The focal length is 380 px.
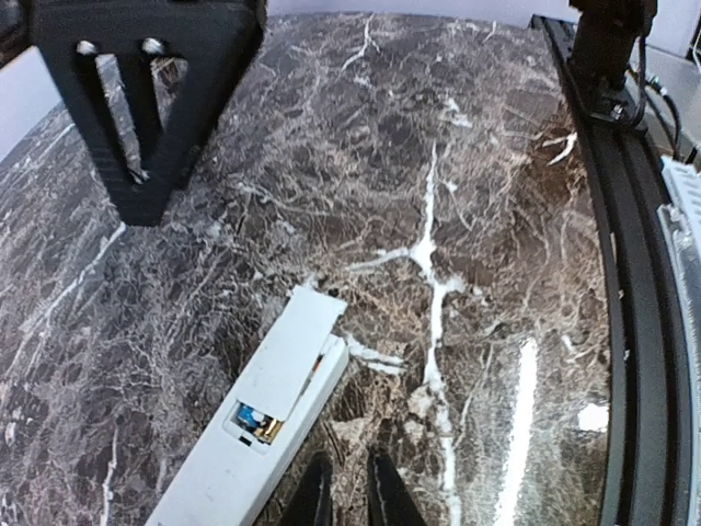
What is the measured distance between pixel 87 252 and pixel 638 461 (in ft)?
1.22

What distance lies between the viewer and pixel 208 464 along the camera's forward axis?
0.13 metres

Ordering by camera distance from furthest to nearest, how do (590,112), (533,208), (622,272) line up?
(590,112)
(533,208)
(622,272)

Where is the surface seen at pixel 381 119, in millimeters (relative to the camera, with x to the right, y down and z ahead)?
(32, -116, 285)

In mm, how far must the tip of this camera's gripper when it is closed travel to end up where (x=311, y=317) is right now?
82

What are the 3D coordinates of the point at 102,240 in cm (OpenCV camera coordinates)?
(-18.1, -1.8, 24.5)

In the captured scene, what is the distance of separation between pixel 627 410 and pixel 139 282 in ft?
0.95

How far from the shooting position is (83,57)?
0.08m

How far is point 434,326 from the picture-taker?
0.596ft

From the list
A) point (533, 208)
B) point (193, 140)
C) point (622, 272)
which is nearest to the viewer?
point (193, 140)

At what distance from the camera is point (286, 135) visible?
28.6cm

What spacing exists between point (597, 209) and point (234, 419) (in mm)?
249

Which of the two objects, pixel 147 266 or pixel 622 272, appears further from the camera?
pixel 147 266

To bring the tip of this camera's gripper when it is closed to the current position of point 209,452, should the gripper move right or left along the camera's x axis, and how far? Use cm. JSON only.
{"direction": "left", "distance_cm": 5.7}

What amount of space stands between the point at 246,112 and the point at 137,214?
235 mm

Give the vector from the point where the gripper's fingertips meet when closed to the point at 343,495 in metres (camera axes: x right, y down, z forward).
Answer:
(-0.002, 0.045, 0.048)

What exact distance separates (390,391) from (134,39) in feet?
0.55

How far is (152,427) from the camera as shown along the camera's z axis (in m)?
0.16

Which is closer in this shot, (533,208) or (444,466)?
(444,466)

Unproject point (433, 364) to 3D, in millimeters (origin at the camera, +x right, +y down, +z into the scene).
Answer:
(44, 47, 171)

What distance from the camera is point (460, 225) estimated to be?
21.6cm

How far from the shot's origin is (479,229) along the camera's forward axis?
213 mm

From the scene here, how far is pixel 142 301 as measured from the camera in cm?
20.9

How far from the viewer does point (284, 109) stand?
1.019 feet

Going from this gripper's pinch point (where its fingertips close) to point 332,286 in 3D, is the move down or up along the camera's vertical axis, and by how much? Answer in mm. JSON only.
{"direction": "up", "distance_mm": 42}

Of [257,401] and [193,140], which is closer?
[193,140]

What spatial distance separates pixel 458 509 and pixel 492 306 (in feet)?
0.33
